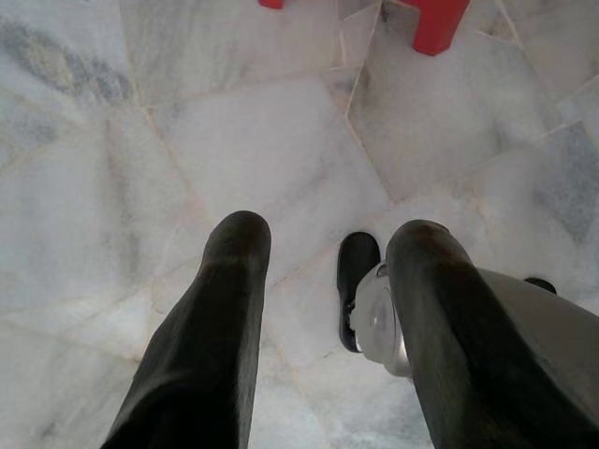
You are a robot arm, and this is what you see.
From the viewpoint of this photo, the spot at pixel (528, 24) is 0.636 metres away.
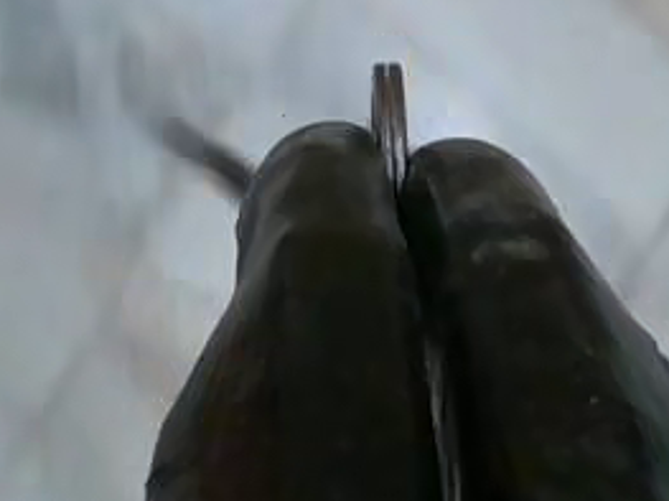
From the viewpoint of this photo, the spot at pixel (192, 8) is 0.707 metres away.
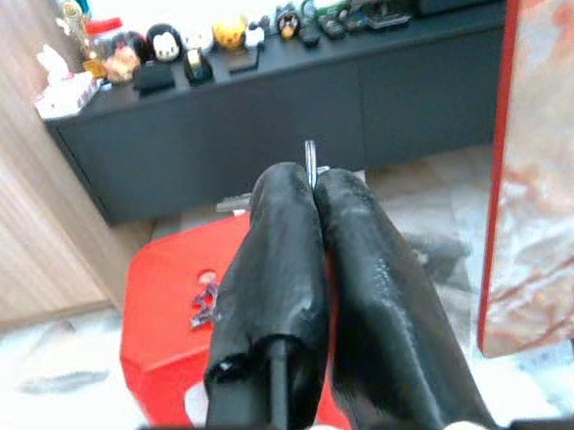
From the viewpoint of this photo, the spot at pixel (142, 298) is 0.612 metres away.
